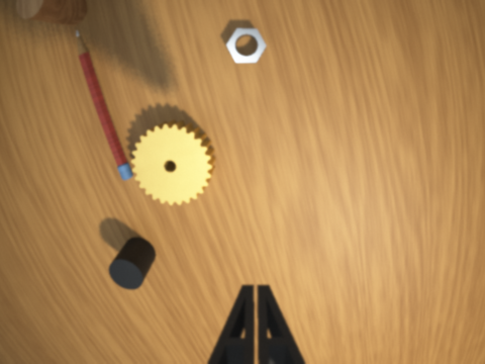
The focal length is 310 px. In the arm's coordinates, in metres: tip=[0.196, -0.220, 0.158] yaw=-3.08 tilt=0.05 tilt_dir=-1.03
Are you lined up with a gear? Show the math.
Gear: pixel (184, 156)
Spot straight below the gripper: (258, 185)
Error right in the picture ≈ -0.043 m
Error up in the picture ≈ 0.025 m
Picture right, in the arm's axes = (cos(yaw), sin(yaw)) = (cos(-3.08), sin(-3.08)) = (-0.998, -0.062)
Picture up, in the arm's axes = (-sin(yaw), cos(yaw)) = (0.062, -0.998)
Move = error right × picture right + error up × picture up = -0.043 × (-0.998, -0.062) + 0.025 × (0.062, -0.998) = (0.044, -0.022) m
Goal = tip + move = (0.196, -0.220) + (0.044, -0.022) = (0.240, -0.242) m
Length of the move = √(0.044² + (-0.022)²) = 0.049 m
Lined up (within 0.02 m)? 0.049 ≥ 0.02, so no
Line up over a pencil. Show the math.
Pencil: pixel (102, 110)
Spot straight below the gripper: (258, 185)
Error right in the picture ≈ -0.098 m
Error up in the picture ≈ 0.053 m
Picture right, in the arm's axes = (cos(yaw), sin(yaw)) = (cos(-3.08), sin(-3.08)) = (-0.998, -0.062)
Picture up, in the arm's axes = (-sin(yaw), cos(yaw)) = (0.062, -0.998)
Move = error right × picture right + error up × picture up = -0.098 × (-0.998, -0.062) + 0.053 × (0.062, -0.998) = (0.101, -0.047) m
Goal = tip + move = (0.196, -0.220) + (0.101, -0.047) = (0.297, -0.267) m
Length of the move = √(0.101² + (-0.047)²) = 0.111 m
Lined up before the move (within 0.02 m)? 0.111 ≥ 0.02, so no
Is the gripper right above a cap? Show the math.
Cap: pixel (132, 263)
Spot straight below the gripper: (258, 185)
Error right in the picture ≈ -0.082 m
Error up in the picture ≈ -0.043 m
Picture right, in the arm's axes = (cos(yaw), sin(yaw)) = (cos(-3.08), sin(-3.08)) = (-0.998, -0.062)
Picture up, in the arm's axes = (-sin(yaw), cos(yaw)) = (0.062, -0.998)
Move = error right × picture right + error up × picture up = -0.082 × (-0.998, -0.062) + (-0.043) × (0.062, -0.998) = (0.079, 0.048) m
Goal = tip + move = (0.196, -0.220) + (0.079, 0.048) = (0.275, -0.172) m
Length of the move = √(0.079² + 0.048²) = 0.092 m
Lined up (within 0.02 m)? 0.092 ≥ 0.02, so no
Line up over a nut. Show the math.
Nut: pixel (246, 33)
Spot straight below the gripper: (258, 185)
Error right in the picture ≈ -0.006 m
Error up in the picture ≈ 0.093 m
Picture right, in the arm's axes = (cos(yaw), sin(yaw)) = (cos(-3.08), sin(-3.08)) = (-0.998, -0.062)
Picture up, in the arm's axes = (-sin(yaw), cos(yaw)) = (0.062, -0.998)
Move = error right × picture right + error up × picture up = -0.006 × (-0.998, -0.062) + 0.093 × (0.062, -0.998) = (0.012, -0.092) m
Goal = tip + move = (0.196, -0.220) + (0.012, -0.092) = (0.208, -0.312) m
Length of the move = √(0.012² + (-0.092)²) = 0.093 m
Lined up before the move (within 0.02 m)? 0.093 ≥ 0.02, so no
